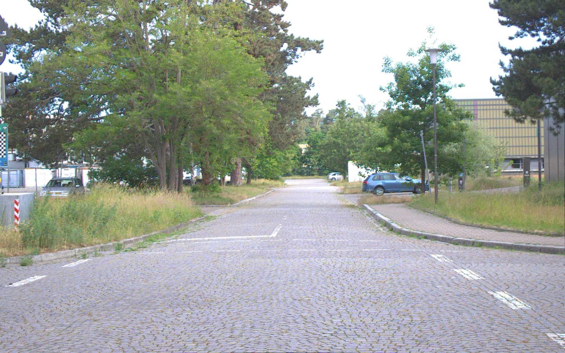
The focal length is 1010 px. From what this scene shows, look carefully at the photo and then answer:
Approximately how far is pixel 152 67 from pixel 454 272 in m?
36.8

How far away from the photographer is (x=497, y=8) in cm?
3666

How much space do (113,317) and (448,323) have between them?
3446mm

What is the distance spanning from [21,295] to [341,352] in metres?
5.77

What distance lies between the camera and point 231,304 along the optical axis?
1118cm

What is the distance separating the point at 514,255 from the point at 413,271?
461 centimetres

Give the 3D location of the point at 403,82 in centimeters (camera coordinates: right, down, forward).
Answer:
(568, -417, 4689)

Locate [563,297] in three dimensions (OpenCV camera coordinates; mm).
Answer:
(3240, 1414, 11548)

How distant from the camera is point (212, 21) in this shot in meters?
56.3

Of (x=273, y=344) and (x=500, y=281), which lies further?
(x=500, y=281)

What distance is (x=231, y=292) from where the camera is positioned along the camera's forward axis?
12.4 meters

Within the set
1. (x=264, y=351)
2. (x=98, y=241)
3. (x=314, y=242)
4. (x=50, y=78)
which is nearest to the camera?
(x=264, y=351)

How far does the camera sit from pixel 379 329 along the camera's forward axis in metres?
9.40

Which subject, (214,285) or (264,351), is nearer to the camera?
(264,351)

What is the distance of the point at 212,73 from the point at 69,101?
1458cm

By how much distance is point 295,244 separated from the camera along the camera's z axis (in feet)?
68.1

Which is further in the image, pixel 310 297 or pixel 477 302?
pixel 310 297

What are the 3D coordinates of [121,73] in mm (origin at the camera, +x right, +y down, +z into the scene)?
(-8693, -5371, 54964)

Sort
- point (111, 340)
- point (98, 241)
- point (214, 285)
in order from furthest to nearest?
1. point (98, 241)
2. point (214, 285)
3. point (111, 340)

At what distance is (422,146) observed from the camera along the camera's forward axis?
4382 centimetres

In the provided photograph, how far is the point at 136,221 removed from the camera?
23.8 meters

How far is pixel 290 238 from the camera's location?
22.7m

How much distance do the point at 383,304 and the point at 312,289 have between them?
1.71 metres
